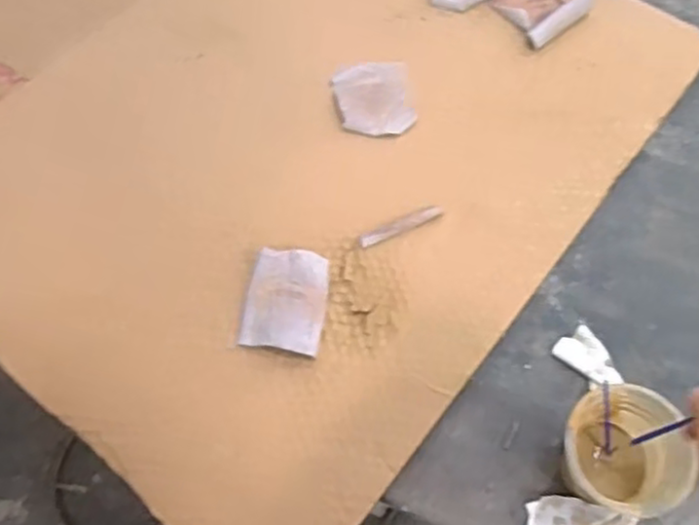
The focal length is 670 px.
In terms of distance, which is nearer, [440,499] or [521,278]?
[440,499]

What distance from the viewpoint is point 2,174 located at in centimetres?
87.9

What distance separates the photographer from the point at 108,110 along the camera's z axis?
91.3cm

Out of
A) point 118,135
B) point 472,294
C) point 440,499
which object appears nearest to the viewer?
point 440,499

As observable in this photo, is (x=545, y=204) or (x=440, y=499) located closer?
(x=440, y=499)

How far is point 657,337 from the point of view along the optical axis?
2.546 ft

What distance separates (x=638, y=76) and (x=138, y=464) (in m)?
0.81

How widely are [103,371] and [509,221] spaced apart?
51.3 cm

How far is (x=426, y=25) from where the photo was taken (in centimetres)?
97.1

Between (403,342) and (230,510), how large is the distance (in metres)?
0.26

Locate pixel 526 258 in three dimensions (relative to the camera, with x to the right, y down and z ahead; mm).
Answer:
(218, -5, 820)

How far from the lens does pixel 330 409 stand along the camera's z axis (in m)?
0.76

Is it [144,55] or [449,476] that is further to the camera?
[144,55]

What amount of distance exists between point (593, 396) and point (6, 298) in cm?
67.4

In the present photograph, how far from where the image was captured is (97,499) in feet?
4.40

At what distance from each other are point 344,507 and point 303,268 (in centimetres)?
27.0

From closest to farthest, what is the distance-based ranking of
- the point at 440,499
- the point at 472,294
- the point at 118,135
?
the point at 440,499
the point at 472,294
the point at 118,135

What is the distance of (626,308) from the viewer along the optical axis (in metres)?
0.79

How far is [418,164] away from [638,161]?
0.961 ft

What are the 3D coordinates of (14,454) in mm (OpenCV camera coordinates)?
(-651, 371, 1389)

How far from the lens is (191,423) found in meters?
0.77

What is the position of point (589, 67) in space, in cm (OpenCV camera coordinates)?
(34.2, -27.7, 92.5)

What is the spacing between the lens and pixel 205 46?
3.227 feet
